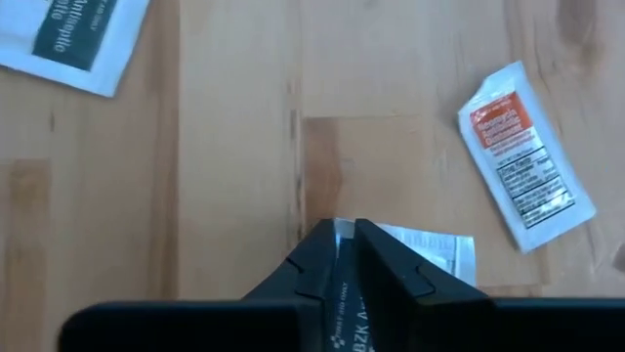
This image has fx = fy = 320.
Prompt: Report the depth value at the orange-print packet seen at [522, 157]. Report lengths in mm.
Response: about 119 mm

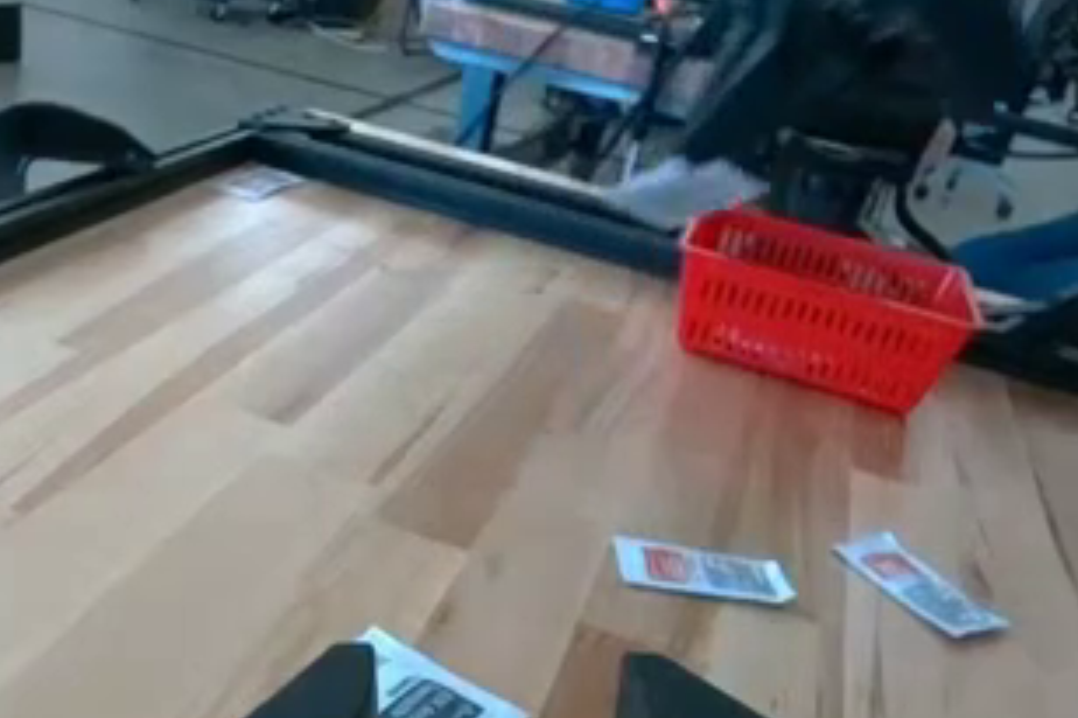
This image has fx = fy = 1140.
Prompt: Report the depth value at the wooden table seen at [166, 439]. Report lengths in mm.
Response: about 437 mm

